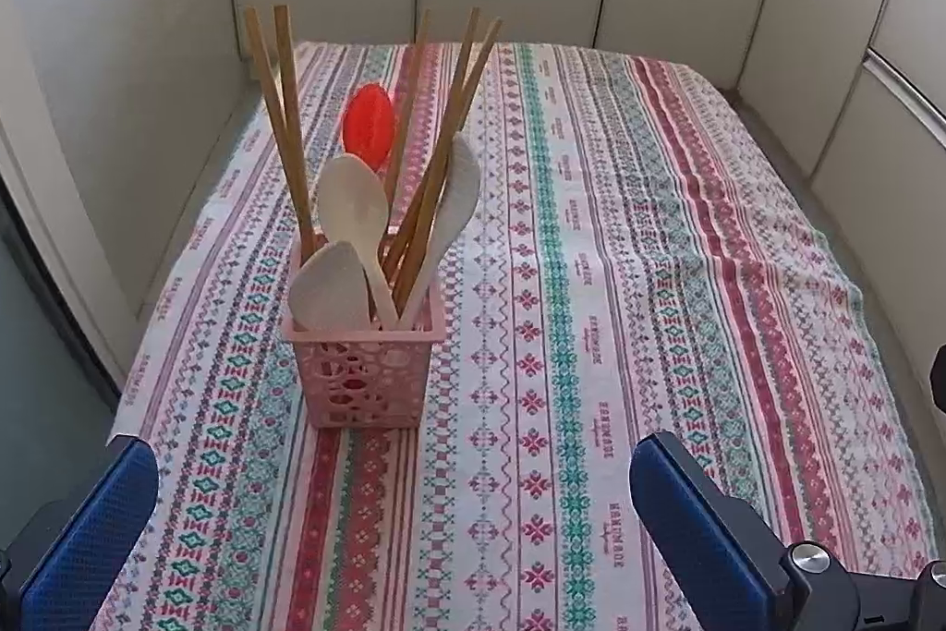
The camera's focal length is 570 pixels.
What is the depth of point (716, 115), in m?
0.630
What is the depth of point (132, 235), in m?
0.788
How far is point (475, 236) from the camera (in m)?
0.472
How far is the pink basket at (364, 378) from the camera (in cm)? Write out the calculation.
Physical size ≈ 7.1 cm
Edge pixels: (300, 376), (431, 352)
Size in pixels = sqrt((431 - 300)^2 + (376 - 352)^2) = 133 px
Depth = focal length * physical size / size in pixels = 570 * 7.1 / 133 = 30.4 cm
